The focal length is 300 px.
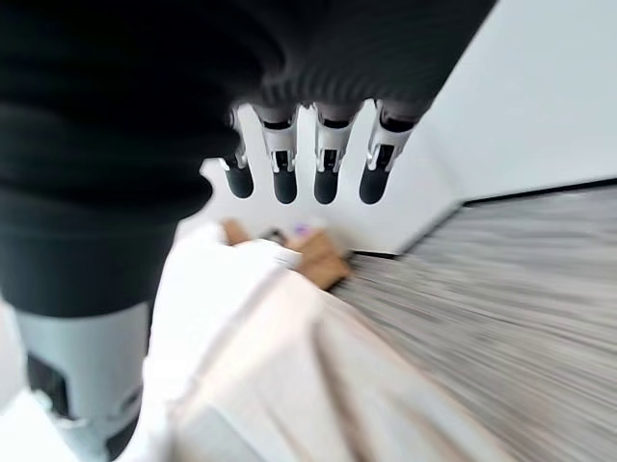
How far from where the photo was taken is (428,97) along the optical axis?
0.086 metres

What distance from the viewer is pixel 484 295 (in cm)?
101.9

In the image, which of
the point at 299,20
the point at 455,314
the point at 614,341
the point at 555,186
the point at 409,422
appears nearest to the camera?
the point at 299,20

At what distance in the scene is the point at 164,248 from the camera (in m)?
0.064

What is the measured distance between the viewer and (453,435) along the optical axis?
396mm

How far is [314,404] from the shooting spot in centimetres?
37.4

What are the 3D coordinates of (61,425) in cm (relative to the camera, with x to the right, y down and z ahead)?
(-4.9, 3.8, 6.4)

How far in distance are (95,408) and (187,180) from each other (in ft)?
0.173

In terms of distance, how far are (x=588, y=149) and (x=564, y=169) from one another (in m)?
0.118

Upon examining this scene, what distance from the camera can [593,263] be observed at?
0.867 meters

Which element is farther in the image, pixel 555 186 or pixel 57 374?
pixel 555 186

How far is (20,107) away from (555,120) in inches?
60.71

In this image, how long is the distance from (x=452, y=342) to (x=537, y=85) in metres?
0.973

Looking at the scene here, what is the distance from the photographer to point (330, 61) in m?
0.066

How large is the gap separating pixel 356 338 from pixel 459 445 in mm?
191

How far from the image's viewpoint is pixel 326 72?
6.9 cm

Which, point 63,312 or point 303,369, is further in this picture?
point 303,369

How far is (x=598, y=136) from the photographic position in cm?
105.1

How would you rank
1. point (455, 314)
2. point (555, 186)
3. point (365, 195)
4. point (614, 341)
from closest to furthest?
point (365, 195) < point (614, 341) < point (455, 314) < point (555, 186)

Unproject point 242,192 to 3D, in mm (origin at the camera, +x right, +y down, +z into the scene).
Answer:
(-29, -31, 173)

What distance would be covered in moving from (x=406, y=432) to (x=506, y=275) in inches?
35.04

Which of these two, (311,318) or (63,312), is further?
(311,318)

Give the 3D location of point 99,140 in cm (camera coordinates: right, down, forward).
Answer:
(-3.0, -1.6, 4.7)
